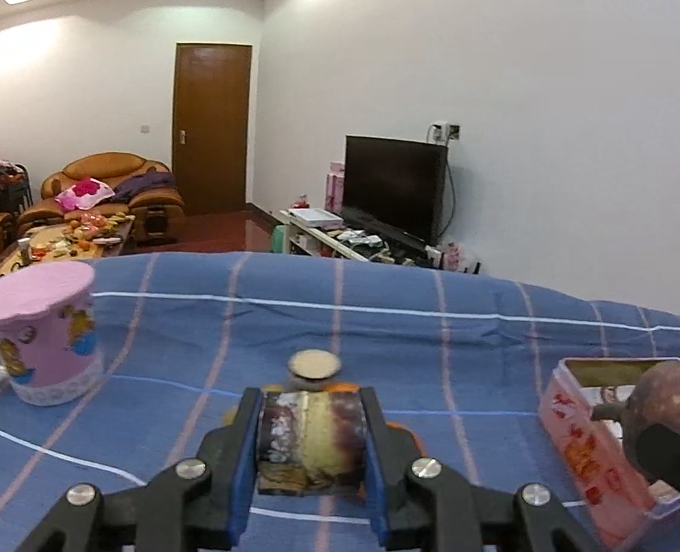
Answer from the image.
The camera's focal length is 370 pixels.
(1) Given the spot at 202,40 and the spot at 381,160, return the one closer to the camera.
Solution: The closer one is the spot at 381,160.
(2) Give the depth of the spot at 350,406 relative to the camera.
Solution: I'd estimate 0.10 meters.
(3) At what distance from the camera does the spot at 187,29 appear?
Solution: Its depth is about 3.26 meters.
(4) How far into the scene is the spot at 143,417, counting from the camera?
Solution: Looks like 0.21 meters.
(5) More than 0.5 meters between the camera and the spot at 461,289?
Solution: No
(6) Camera-to-spot at 241,49 range?
Solution: Roughly 3.66 meters.
(7) Estimate how far the spot at 461,289 lies from the spot at 187,29 in the physical scene.
Solution: Approximately 4.47 meters.
(8) If I drew a straight line from the spot at 202,40 to the spot at 381,160, how long would it be?
Solution: I'd say 3.19 meters.
